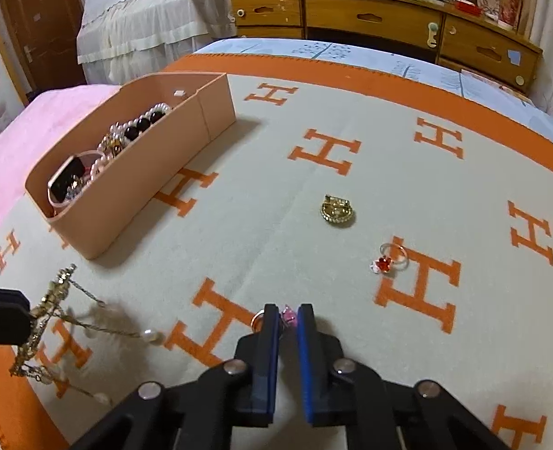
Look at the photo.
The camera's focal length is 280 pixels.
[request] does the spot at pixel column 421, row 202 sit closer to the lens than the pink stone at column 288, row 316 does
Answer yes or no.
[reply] No.
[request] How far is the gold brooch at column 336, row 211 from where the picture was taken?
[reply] 162 mm.
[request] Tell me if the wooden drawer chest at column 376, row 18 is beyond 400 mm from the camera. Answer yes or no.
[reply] Yes.
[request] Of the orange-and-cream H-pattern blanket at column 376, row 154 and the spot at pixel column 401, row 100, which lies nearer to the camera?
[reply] The orange-and-cream H-pattern blanket at column 376, row 154.
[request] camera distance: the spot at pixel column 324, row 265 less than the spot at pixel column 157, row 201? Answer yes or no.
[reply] Yes.
